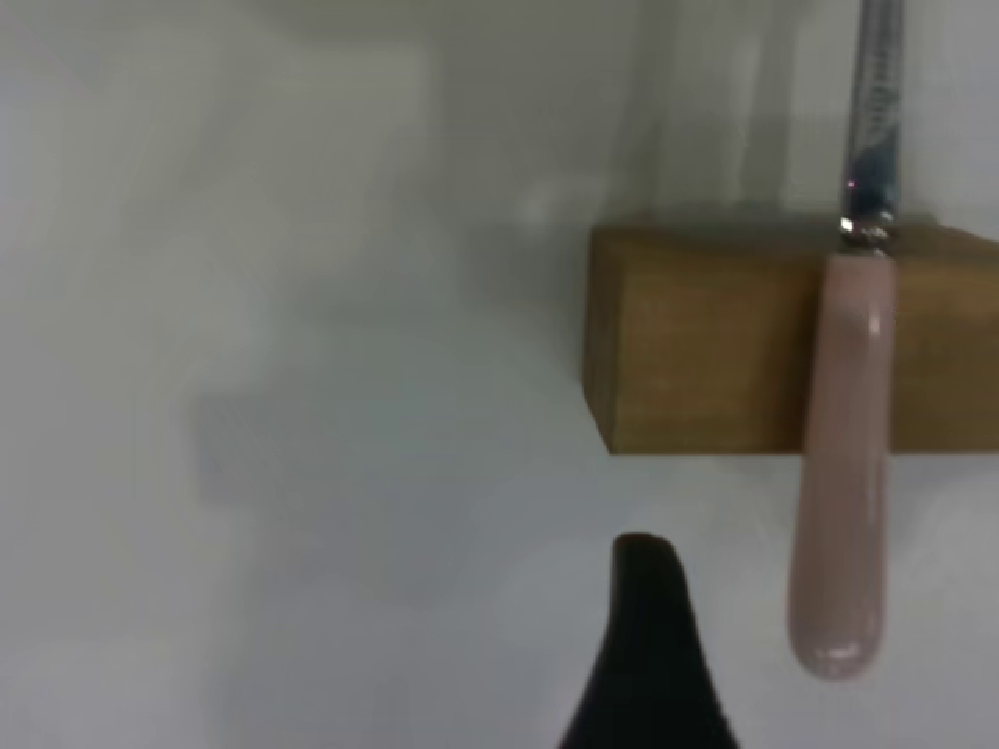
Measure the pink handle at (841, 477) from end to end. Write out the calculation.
True size ≈ 5.8 cm
Edges: (833, 678), (850, 257)
Apparent size = sqrt((850 - 833)^2 + (678 - 257)^2) = 421 px
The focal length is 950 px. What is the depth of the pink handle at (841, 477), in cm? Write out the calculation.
Distance from the camera = focal length * true size / apparent size = 950 * 5.8 / 421 = 13.1 cm
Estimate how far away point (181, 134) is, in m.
0.154
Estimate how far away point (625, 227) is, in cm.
16.3
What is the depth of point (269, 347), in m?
0.165
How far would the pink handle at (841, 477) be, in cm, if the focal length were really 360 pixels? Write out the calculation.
Distance from the camera = focal length * true size / apparent size = 360 * 5.8 / 421 = 5.0 cm
